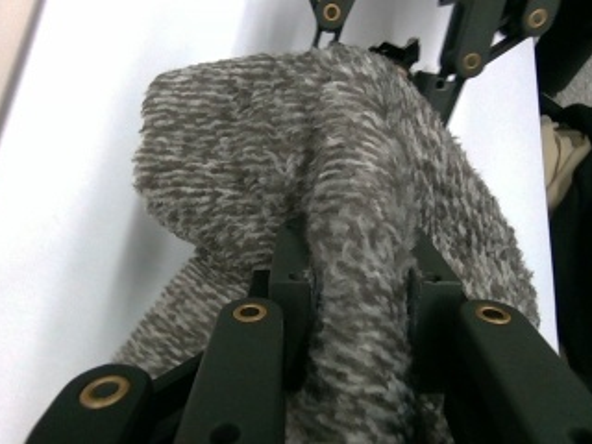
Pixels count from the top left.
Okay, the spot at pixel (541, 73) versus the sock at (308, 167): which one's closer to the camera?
sock at (308, 167)
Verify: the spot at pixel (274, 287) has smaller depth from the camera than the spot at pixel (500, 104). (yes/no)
Yes
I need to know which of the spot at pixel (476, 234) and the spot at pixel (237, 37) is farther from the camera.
spot at pixel (237, 37)
